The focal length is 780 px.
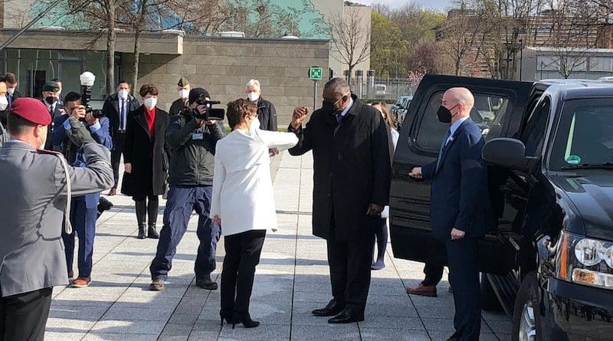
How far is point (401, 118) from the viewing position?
1583 inches

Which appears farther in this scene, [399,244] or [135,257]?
[135,257]

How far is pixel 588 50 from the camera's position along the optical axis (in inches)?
1164

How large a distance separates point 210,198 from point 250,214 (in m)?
1.61

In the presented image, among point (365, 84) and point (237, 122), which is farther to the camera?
point (365, 84)

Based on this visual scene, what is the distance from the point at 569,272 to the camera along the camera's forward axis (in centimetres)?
400

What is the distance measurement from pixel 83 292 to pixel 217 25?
42.2m

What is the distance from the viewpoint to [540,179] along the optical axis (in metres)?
4.88

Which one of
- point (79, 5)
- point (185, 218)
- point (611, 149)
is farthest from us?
point (79, 5)

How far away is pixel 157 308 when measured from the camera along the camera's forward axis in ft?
22.5

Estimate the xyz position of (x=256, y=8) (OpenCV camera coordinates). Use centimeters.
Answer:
(-406, -1314, 6275)

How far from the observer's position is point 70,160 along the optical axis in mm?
7766

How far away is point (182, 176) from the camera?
24.6 feet

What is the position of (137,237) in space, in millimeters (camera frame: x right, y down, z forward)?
(-2208, 871, 10141)

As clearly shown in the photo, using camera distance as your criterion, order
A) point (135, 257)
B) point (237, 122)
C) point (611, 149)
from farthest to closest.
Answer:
1. point (135, 257)
2. point (237, 122)
3. point (611, 149)

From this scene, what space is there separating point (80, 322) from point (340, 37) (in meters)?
63.2

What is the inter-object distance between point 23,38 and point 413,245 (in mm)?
34173

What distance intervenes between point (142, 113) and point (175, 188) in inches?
96.8

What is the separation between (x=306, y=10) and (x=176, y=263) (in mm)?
68390

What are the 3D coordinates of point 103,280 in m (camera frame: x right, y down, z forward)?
(-2.05, 1.11, 7.82)

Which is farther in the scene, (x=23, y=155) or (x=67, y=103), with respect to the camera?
(x=67, y=103)

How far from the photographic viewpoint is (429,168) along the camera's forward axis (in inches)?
233

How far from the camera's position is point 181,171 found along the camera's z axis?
296 inches
